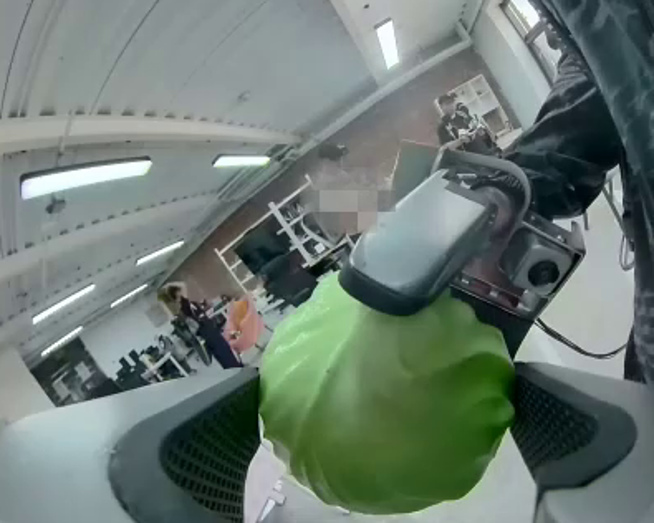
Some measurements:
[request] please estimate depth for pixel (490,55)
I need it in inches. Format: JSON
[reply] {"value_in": 109}
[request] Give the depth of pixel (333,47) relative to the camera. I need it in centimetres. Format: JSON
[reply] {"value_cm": 242}
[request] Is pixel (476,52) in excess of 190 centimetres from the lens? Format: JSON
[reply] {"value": true}
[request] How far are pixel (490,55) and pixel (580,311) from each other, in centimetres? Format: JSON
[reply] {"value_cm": 439}
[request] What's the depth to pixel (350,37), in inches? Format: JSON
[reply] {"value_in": 92}
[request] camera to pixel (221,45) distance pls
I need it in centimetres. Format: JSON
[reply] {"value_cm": 169}
